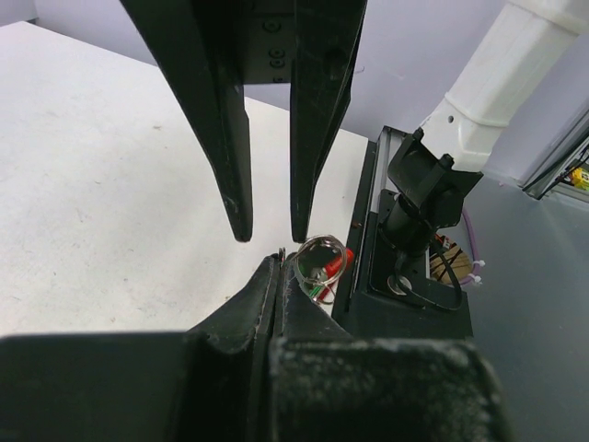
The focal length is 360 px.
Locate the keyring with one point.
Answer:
(321, 257)

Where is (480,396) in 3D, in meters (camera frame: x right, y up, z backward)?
(0.016, -0.014, -0.030)

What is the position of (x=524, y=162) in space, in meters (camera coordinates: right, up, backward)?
(0.428, 0.115, -0.661)

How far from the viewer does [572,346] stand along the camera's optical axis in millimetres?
429

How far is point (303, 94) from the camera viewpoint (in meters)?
0.122

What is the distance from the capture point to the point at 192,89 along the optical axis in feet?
0.401

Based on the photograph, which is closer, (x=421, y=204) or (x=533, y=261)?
(x=421, y=204)

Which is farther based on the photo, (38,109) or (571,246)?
(571,246)

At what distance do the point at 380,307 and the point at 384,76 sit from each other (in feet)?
1.416

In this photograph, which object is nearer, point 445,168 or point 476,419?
point 476,419

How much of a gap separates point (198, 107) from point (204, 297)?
268 millimetres

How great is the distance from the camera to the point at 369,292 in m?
0.413

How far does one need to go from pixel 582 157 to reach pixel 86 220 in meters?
0.761

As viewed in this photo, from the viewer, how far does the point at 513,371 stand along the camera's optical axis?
0.385 m

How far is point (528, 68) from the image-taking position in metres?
0.296

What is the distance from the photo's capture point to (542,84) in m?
0.568

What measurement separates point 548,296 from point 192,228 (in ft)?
1.551

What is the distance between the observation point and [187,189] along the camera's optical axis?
1.528 feet
